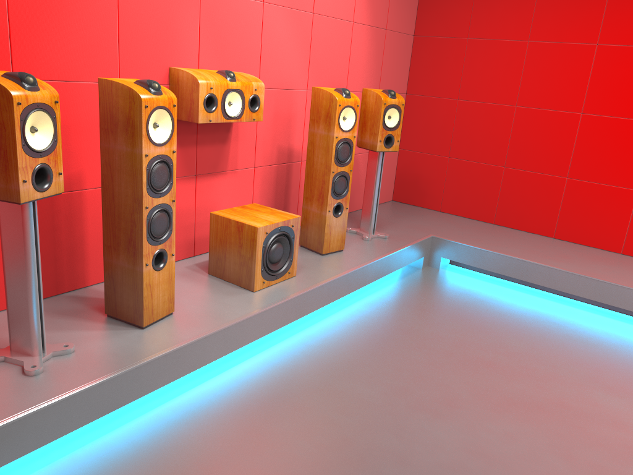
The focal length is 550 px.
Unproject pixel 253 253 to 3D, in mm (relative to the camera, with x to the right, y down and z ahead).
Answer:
(-328, 85, 2837)

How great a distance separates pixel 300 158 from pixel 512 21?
207cm

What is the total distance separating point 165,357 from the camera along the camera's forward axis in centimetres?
223

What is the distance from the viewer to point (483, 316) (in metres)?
3.47

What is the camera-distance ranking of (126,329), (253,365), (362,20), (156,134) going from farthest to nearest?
(362,20) > (253,365) > (126,329) > (156,134)

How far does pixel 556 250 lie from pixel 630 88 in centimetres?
127

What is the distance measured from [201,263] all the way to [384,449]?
158cm

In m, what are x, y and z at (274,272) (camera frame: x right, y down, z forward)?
(-0.23, 0.19, 3.00)

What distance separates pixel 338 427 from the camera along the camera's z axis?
7.42 feet

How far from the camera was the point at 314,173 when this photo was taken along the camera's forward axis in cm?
349

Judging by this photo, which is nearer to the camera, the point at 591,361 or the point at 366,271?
the point at 591,361

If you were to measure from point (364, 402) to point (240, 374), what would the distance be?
1.94 ft

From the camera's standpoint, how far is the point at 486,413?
2.45 metres

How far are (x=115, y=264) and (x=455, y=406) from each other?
1639 millimetres

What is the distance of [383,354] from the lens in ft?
9.48

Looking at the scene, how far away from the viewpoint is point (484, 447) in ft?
7.30

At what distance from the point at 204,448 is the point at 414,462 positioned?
2.63 ft

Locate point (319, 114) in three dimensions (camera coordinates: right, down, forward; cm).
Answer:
(2, -76, 338)

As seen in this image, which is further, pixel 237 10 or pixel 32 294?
pixel 237 10

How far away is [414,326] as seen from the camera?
3245 mm

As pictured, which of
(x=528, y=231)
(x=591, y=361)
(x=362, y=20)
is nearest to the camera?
(x=591, y=361)

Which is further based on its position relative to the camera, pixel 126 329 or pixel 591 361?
pixel 591 361

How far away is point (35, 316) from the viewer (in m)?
2.03
